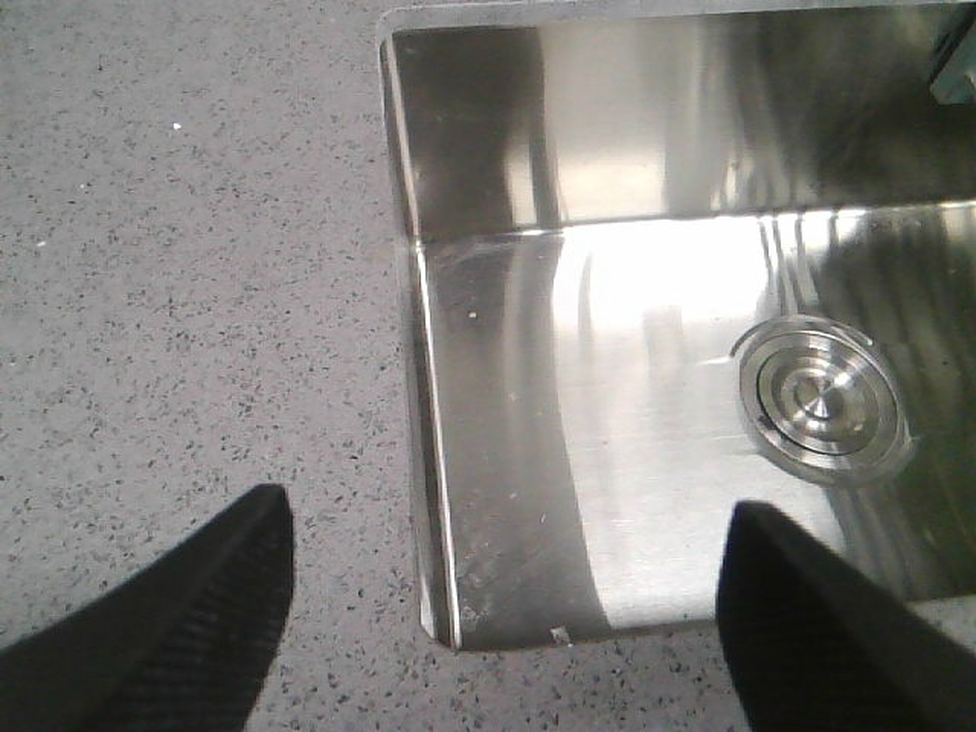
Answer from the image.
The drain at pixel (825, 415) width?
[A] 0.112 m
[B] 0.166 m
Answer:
A
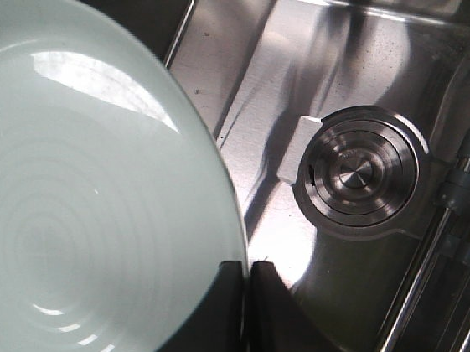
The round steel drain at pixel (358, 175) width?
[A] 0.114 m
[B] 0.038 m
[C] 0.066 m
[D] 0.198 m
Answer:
A
